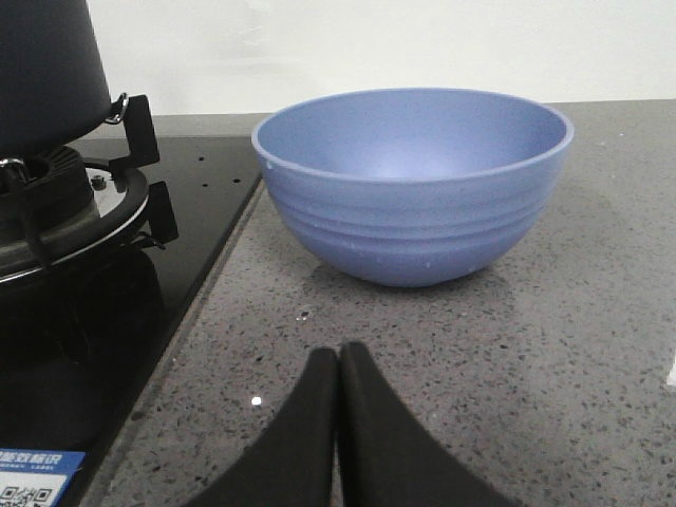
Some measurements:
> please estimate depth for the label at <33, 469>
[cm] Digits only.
16.6
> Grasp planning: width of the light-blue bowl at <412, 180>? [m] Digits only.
0.121
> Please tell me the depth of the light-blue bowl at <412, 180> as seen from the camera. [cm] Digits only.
19.2
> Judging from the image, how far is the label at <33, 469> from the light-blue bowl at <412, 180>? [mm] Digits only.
159
